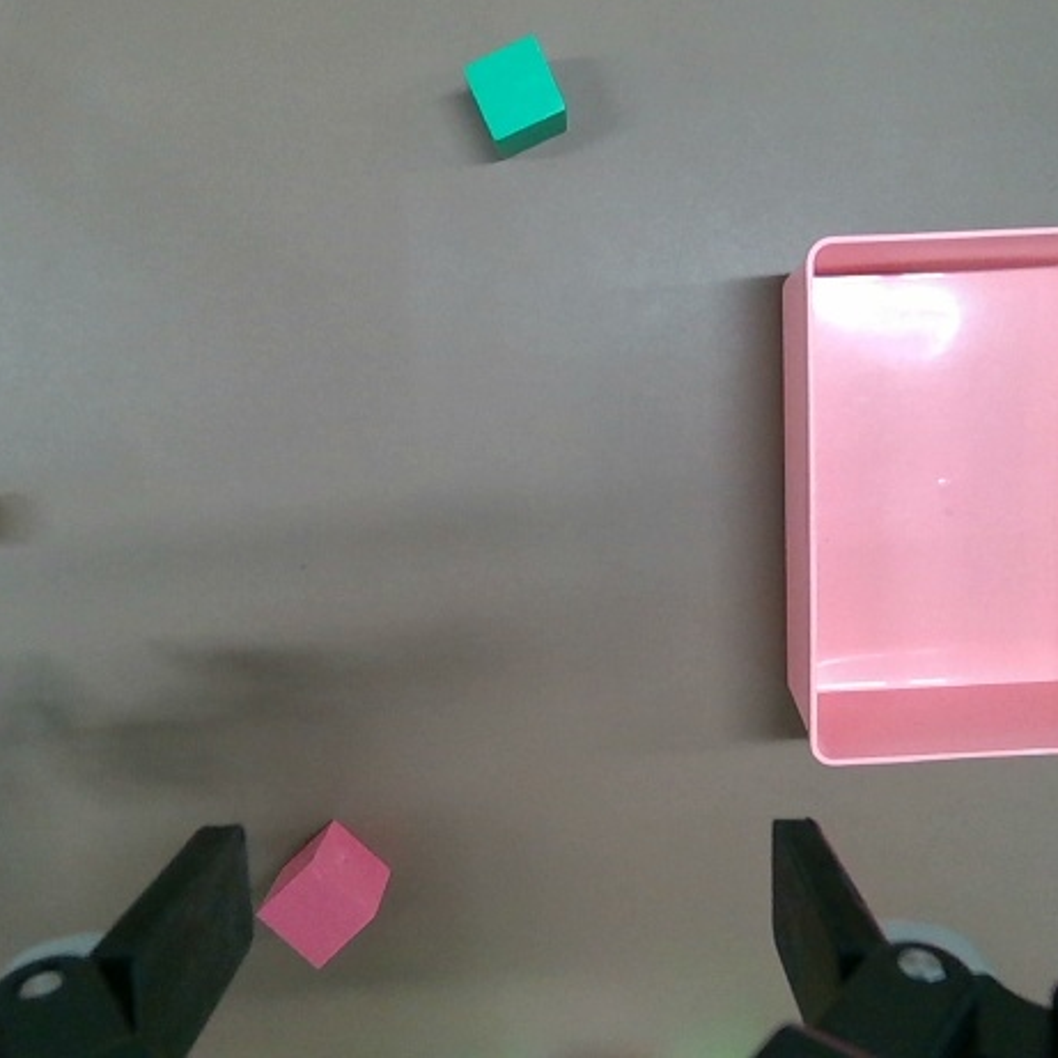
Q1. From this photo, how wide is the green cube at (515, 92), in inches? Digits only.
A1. 1.9

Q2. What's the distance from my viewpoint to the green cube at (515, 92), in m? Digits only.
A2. 0.551

